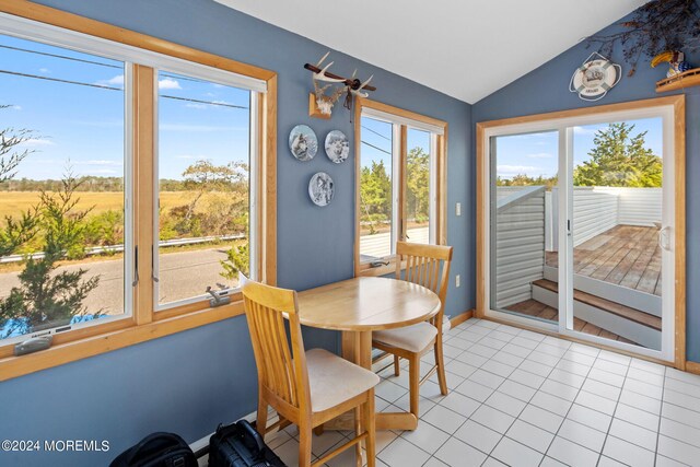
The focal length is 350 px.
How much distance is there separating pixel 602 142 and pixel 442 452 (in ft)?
9.64

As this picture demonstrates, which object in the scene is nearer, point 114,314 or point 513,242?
point 114,314

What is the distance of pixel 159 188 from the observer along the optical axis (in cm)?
175

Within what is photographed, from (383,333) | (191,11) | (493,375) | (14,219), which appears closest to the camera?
(14,219)

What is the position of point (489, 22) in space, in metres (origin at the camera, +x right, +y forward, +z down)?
(1.02, 2.55, -1.54)

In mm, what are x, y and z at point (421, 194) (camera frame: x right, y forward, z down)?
(702, 3430, -386)

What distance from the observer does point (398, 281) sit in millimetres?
2508

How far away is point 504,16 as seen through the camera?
253cm

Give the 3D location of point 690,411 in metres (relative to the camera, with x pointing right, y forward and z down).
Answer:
(2.16, 2.21, 1.13)

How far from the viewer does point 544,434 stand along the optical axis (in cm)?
201

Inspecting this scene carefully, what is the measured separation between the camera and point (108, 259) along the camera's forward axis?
1641 mm

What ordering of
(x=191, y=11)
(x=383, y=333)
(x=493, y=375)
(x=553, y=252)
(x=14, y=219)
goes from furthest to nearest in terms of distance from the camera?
(x=553, y=252)
(x=493, y=375)
(x=383, y=333)
(x=191, y=11)
(x=14, y=219)

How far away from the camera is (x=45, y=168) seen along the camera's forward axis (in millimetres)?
1464

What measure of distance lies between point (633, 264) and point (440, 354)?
6.74 ft

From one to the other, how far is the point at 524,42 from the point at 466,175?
1.35m

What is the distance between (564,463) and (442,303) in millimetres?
992

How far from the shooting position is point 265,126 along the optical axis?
6.85 ft

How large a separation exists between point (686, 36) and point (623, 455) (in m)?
2.96

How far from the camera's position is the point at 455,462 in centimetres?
181

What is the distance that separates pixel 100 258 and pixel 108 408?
26.2 inches

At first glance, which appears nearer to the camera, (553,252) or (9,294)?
(9,294)

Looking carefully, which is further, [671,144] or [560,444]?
[671,144]

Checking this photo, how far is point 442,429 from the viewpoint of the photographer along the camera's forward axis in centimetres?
207
